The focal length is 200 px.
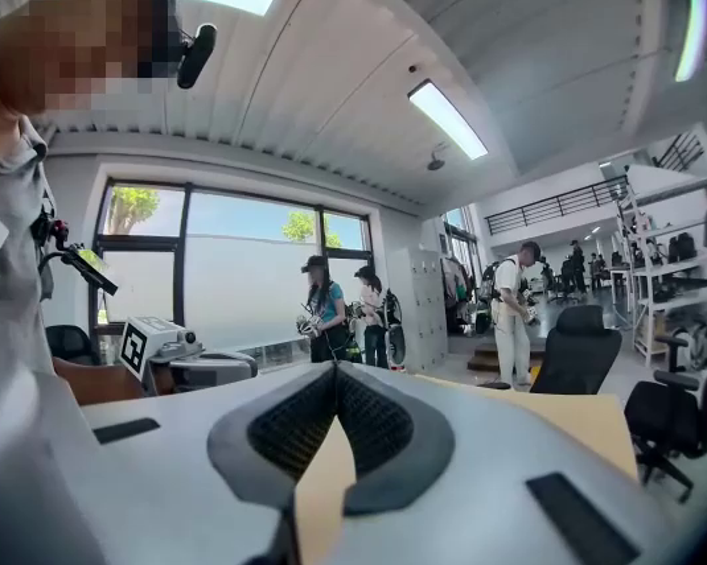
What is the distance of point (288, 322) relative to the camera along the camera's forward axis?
247.6 centimetres

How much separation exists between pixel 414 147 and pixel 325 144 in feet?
3.61

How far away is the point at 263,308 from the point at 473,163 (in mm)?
3574

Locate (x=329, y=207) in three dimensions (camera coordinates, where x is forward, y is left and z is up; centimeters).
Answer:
(295.7, 36.3, 116.2)

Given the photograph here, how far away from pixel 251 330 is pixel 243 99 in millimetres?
2403

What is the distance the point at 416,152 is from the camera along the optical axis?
87.87 inches

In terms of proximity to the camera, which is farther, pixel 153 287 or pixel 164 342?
pixel 153 287

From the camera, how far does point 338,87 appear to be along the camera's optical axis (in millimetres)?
1244

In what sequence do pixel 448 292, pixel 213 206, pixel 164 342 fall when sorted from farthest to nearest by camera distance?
pixel 448 292, pixel 213 206, pixel 164 342

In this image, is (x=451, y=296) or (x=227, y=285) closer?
(x=227, y=285)

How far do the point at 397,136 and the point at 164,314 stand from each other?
126.25 inches

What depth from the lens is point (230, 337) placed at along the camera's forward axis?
200.5 centimetres

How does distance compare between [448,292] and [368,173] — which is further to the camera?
[448,292]

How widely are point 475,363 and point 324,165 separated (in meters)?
3.55

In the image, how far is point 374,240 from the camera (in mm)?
3329

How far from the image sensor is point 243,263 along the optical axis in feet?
7.09

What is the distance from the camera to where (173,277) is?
5.274 ft

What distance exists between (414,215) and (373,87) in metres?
2.80

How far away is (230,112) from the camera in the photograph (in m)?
1.27

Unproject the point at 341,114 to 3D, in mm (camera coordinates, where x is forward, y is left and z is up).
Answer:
(1546, 88, 1620)

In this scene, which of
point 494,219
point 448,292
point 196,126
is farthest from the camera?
point 494,219

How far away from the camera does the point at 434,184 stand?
3087 millimetres

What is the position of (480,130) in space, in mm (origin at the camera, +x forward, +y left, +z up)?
(1780, -1546, 1751)
